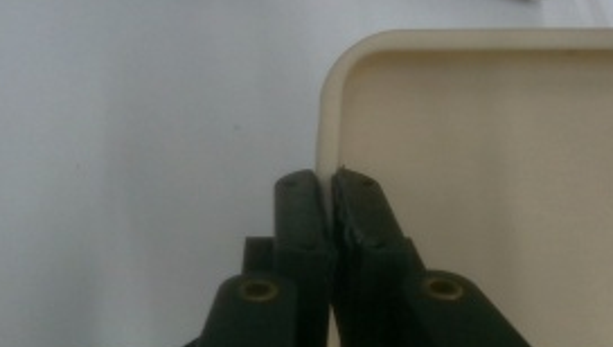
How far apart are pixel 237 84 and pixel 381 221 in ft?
0.472

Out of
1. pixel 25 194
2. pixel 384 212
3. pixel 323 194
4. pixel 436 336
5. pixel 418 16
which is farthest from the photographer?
pixel 418 16

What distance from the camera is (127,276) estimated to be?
0.166 metres

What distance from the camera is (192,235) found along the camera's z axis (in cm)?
18.2

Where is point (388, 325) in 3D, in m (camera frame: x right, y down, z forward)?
(0.013, 0.025, 0.080)

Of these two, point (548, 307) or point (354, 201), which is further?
point (548, 307)

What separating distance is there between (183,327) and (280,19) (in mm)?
151

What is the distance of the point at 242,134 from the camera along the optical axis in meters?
0.208

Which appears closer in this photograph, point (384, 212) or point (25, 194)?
point (384, 212)

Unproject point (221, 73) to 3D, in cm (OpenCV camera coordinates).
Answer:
(-3.7, -4.4, 21.4)

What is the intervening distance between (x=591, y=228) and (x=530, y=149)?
28 millimetres

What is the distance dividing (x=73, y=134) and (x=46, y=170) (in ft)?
0.055

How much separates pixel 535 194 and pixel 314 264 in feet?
0.283

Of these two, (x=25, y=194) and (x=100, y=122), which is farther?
(x=100, y=122)

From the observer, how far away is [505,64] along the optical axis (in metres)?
0.138

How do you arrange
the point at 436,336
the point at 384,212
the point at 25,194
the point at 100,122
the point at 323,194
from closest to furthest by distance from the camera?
the point at 436,336 < the point at 384,212 < the point at 323,194 < the point at 25,194 < the point at 100,122

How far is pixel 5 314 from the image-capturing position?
14.6 centimetres

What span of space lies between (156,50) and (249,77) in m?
0.042

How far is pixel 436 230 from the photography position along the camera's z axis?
140 mm

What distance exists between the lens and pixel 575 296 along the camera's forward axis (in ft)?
0.454

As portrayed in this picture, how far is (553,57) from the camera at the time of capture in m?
0.137

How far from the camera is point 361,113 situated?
0.139 meters

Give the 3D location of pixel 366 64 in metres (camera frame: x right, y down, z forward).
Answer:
(0.016, -0.029, 0.132)
